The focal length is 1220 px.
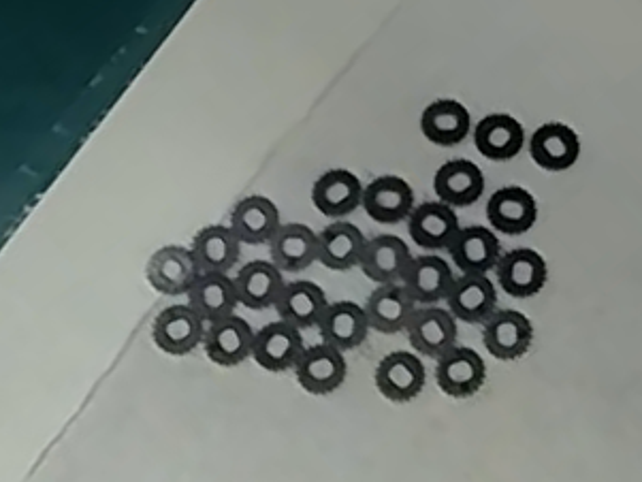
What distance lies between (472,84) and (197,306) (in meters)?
0.078

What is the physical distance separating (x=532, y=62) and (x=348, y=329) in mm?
72

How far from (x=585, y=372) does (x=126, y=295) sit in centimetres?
9.9

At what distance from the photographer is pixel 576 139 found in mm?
266

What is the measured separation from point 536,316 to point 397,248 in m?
0.033

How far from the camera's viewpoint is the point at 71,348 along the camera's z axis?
26.6 cm

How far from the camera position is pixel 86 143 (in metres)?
0.275

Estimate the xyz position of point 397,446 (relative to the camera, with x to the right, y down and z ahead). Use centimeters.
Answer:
(1.6, 4.3, 25.7)

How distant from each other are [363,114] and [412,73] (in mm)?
14

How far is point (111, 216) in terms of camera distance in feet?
0.886

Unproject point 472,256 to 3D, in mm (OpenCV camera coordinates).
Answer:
(33, 3, 262)

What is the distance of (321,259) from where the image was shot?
0.264m

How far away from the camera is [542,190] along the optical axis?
26.3 cm

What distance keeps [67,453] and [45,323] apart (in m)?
0.028

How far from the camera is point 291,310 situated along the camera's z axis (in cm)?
26.4

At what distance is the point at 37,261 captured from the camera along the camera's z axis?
270mm

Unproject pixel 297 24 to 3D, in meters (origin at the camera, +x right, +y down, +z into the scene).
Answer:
(-0.005, -0.049, 0.276)

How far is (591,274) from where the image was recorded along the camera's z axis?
259 millimetres
